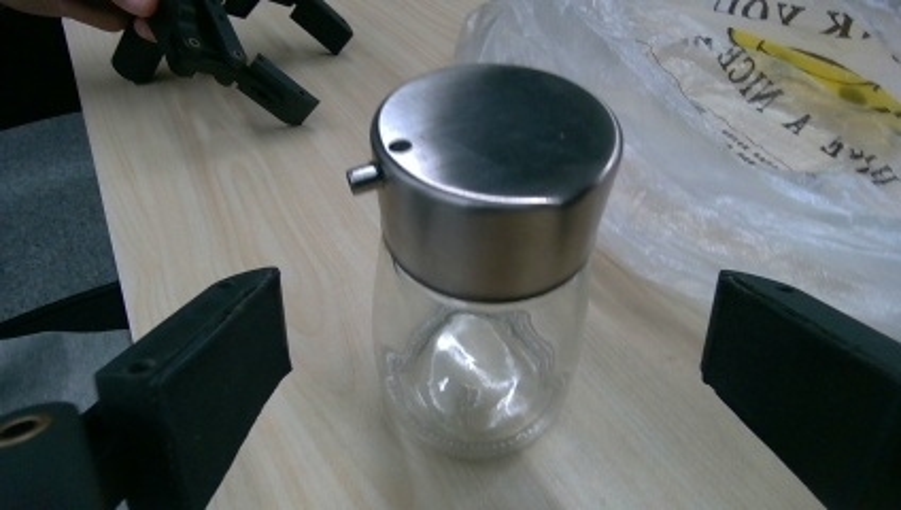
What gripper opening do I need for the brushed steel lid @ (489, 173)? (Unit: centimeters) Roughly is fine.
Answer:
I'd put it at 5 centimeters.
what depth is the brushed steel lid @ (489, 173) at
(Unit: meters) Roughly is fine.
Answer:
That's 0.08 meters.
